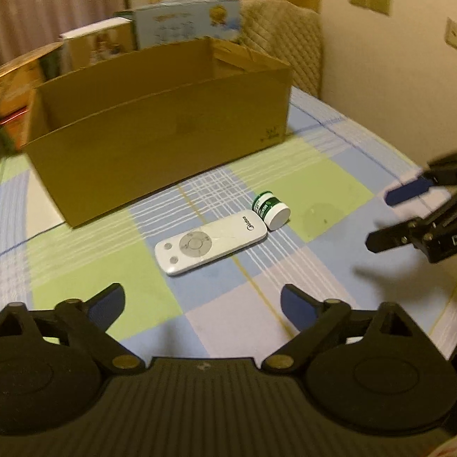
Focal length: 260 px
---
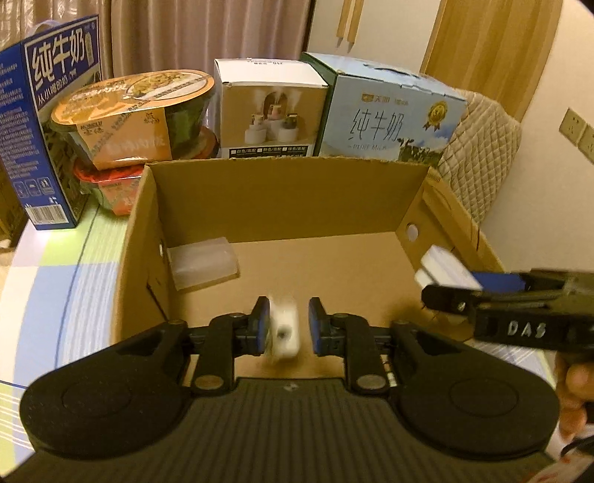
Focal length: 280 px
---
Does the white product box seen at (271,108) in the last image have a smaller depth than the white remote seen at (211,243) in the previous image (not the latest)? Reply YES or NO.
NO
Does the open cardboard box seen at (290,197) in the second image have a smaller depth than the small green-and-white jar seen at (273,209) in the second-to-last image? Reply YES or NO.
NO
